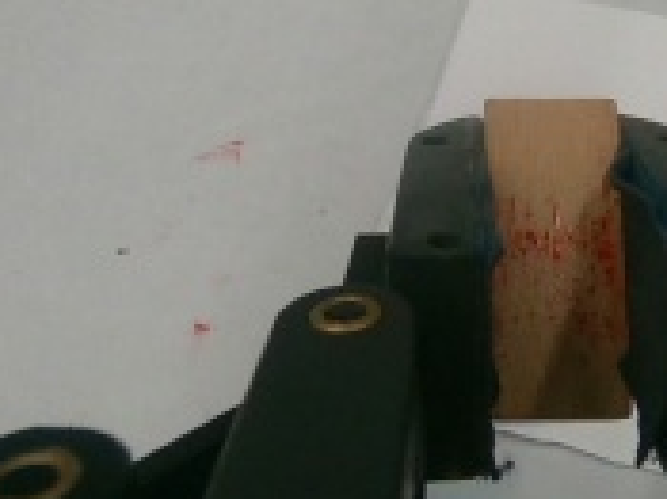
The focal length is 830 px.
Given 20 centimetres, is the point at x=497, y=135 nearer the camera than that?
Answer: Yes
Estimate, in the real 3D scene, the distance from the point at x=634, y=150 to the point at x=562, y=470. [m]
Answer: 0.082 metres
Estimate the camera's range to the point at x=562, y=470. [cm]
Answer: 15.8 centimetres
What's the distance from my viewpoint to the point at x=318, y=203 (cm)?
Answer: 19.3 centimetres
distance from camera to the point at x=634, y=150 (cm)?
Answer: 9.8 centimetres
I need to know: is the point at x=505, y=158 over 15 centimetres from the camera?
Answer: No
